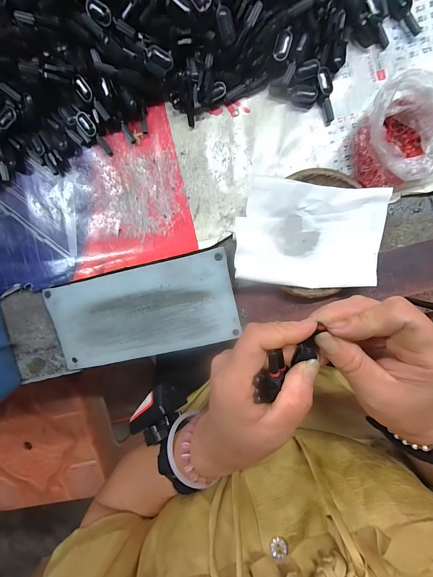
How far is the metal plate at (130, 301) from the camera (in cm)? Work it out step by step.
Opposite edges: (56, 335), (234, 292)
True size ~ 19.5 cm
Size in pixels = sqrt((234 - 56)**2 + (335 - 292)**2) = 183 px
Focal length ~ 260 px
Distance from the camera = focal length * true size / size in pixels = 260 * 19.5 / 183 = 27.7 cm
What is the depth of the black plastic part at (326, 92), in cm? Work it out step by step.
Opposite edges: (324, 66), (327, 125)
True size ~ 5.4 cm
Size in pixels = sqrt((327 - 324)**2 + (125 - 66)**2) = 59 px
Distance from the camera = focal length * true size / size in pixels = 260 * 5.4 / 59 = 23.8 cm
